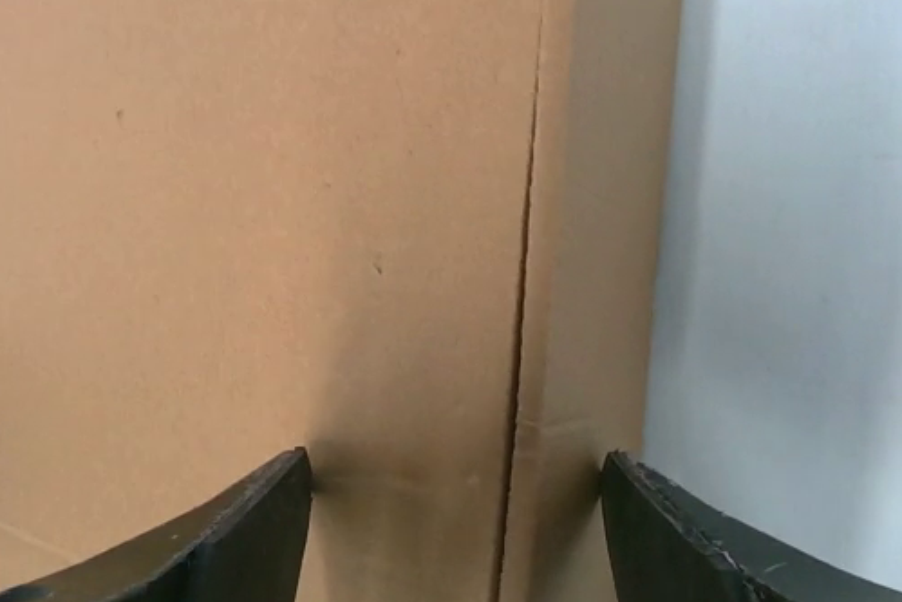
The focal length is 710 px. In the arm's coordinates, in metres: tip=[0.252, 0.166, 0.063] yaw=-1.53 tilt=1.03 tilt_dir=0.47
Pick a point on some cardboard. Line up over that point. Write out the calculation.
Cardboard: pixel (328, 199)
Where the gripper would land: (454, 466)
Offset right in the image ≈ -0.021 m
Offset up in the image ≈ 0.056 m
Image right, in the arm's axes = (cos(yaw), sin(yaw)) = (cos(-1.53), sin(-1.53)) = (0.041, -0.999)
Image up, in the arm's axes = (-sin(yaw), cos(yaw)) = (0.999, 0.041)
Move = offset right × image right + offset up × image up = -0.021 × (0.041, -0.999) + 0.056 × (0.999, 0.041) = (0.055, 0.023) m
New position = tip + move = (0.252, 0.166) + (0.055, 0.023) = (0.307, 0.189) m
Distance to move = √(0.055² + 0.023²) = 0.060 m
Lined up already (within 0.02 m)? 0.060 ≥ 0.02, so no
